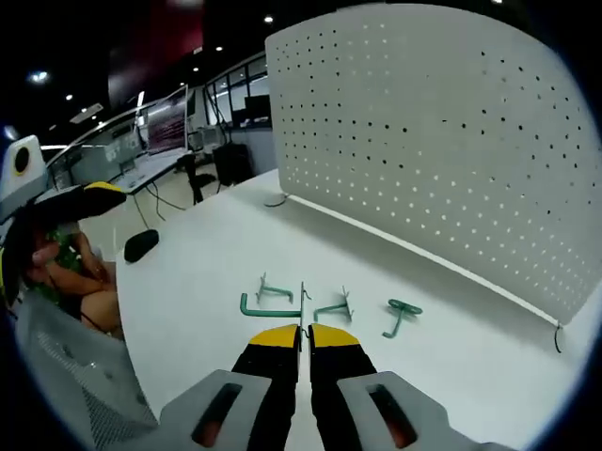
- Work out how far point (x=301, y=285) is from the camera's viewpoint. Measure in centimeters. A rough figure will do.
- 25 centimeters.
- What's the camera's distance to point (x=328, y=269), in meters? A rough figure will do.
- I'd say 0.27 meters.
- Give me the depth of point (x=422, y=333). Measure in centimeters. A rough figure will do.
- Roughly 18 centimeters.
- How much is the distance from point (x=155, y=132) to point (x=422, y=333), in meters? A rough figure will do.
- roughly 1.00 meters
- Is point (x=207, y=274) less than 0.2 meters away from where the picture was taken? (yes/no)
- No.
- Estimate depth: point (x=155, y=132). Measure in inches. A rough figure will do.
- It's 22 inches away.
